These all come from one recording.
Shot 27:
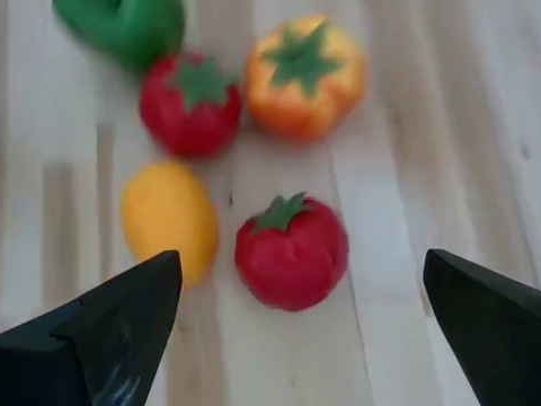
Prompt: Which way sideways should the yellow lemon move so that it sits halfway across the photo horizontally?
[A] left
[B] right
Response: B

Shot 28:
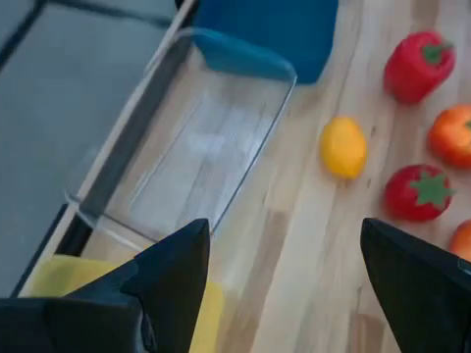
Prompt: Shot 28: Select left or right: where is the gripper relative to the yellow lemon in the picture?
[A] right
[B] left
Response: B

